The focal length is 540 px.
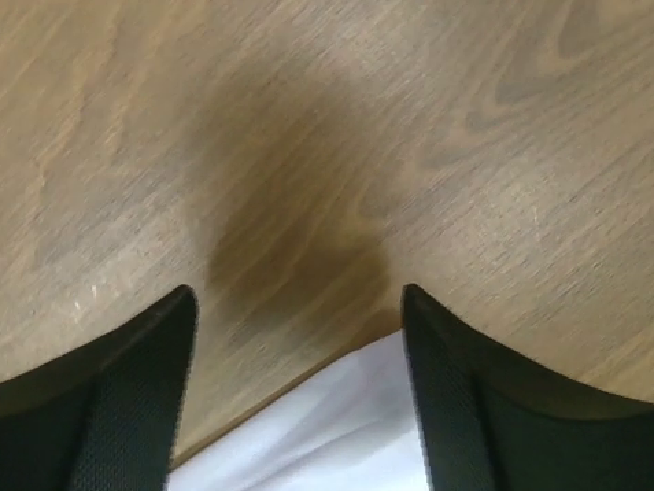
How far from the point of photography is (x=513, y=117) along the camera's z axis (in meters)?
0.15

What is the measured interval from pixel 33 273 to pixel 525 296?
0.496 ft

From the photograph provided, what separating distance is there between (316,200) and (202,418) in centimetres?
8.0

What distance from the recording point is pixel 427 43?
0.490ft

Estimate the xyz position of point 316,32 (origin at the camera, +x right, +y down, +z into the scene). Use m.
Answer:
(-0.003, -0.059, 0.147)

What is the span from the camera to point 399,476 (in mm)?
183

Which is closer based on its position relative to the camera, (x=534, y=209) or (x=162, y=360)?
(x=162, y=360)

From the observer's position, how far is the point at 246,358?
170 mm

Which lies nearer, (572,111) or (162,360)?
(162,360)

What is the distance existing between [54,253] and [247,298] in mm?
59

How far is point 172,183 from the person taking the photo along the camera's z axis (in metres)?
0.16

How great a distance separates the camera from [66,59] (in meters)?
0.15

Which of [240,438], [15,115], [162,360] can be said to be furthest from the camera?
[240,438]

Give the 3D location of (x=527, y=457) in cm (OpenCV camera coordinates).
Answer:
(2.4, 2.5, 6.4)

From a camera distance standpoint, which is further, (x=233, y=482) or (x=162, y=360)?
(x=233, y=482)

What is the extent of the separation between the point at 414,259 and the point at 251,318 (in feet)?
0.17

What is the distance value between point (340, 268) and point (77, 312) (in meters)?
0.08

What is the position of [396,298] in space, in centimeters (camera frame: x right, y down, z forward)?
(2.1, 1.6, 16.7)

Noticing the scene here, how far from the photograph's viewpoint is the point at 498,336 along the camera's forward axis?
172mm

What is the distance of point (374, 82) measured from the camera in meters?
0.15

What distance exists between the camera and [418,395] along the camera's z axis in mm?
133

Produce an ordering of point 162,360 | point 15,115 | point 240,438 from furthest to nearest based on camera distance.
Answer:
point 240,438, point 15,115, point 162,360

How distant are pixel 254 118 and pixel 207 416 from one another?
0.313 feet
